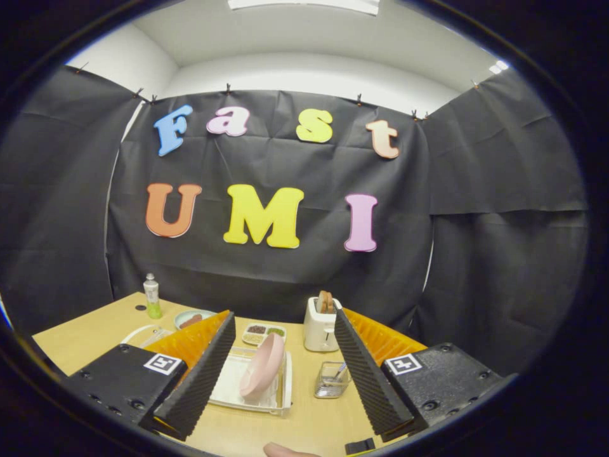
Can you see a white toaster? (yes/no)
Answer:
Yes.
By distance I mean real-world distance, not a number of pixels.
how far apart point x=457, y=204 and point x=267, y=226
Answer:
91.7 cm.
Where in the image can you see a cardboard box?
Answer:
Can't see any cardboard box.
